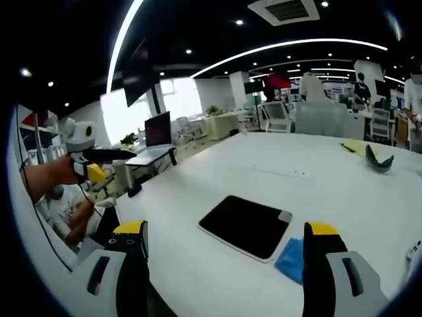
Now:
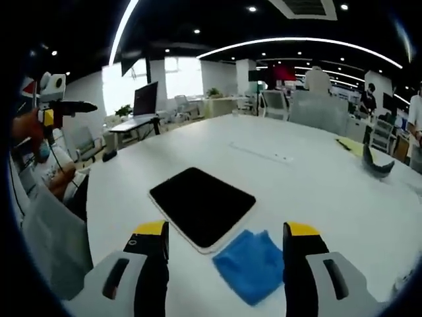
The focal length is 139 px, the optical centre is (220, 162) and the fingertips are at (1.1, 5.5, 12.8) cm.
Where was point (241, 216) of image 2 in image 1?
[285, 229]
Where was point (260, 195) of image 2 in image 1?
[293, 209]
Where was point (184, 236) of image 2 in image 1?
[247, 253]
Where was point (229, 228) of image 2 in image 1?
[280, 239]
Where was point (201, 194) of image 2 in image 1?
[247, 218]
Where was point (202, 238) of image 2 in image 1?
[262, 251]
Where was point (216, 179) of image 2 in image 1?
[254, 203]
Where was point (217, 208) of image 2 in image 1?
[265, 226]
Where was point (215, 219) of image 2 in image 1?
[266, 235]
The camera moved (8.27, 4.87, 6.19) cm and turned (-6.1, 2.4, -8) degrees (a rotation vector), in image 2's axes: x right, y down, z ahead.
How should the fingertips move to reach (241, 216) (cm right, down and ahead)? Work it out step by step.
Match in image 1: (285, 229)
Lens distortion: too large to triangulate
Depth ≈ 24.7 cm
Right of the camera ≈ 4.0 cm
Down from the camera ≈ 10.3 cm
Offset = (right, down, depth) - fingertips = (4.0, 10.3, 24.7) - (1.1, 5.5, 12.8) = (2.9, 4.8, 11.9) cm
Would the fingertips close on that exact spot? no
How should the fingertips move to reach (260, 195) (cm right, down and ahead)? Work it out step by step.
Match in image 1: (293, 209)
Lens distortion: too large to triangulate
Depth ≈ 30.3 cm
Right of the camera ≈ 9.2 cm
Down from the camera ≈ 7.4 cm
Offset = (right, down, depth) - fingertips = (9.2, 7.4, 30.3) - (1.1, 5.5, 12.8) = (8.1, 1.9, 17.5) cm
Would the fingertips close on that exact spot? no
